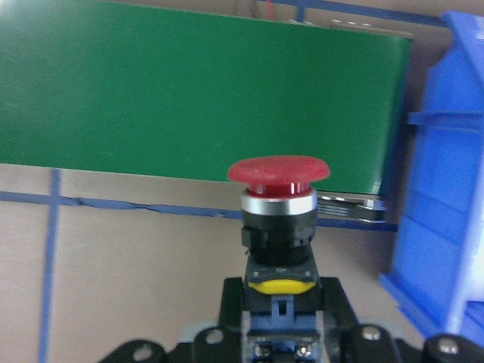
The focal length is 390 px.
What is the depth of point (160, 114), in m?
0.356
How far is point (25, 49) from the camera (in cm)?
33.9
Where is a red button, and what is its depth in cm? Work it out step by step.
Location: (280, 175)
Edges: (228, 176), (326, 176)
Apparent span = 326 - 228 = 98 px
Actual span: about 4.1 cm
Distance = focal length * actual span / apparent span = 390 * 4.1 / 98 = 16.3 cm
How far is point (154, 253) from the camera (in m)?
0.443
